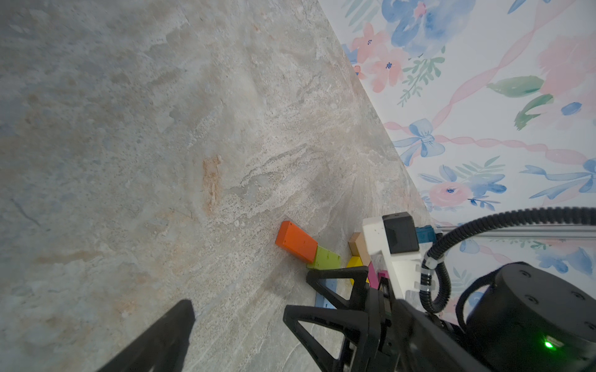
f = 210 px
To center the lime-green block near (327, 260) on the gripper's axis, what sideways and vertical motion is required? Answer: Go 4.8 cm to the right and 12.8 cm down.
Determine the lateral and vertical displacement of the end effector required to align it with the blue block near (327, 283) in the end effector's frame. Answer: The alignment correction needed for the blue block near (327, 283) in the gripper's own frame is 4.8 cm to the right and 15.3 cm down.
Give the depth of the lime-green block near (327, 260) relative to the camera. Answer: That's 29.3 cm.
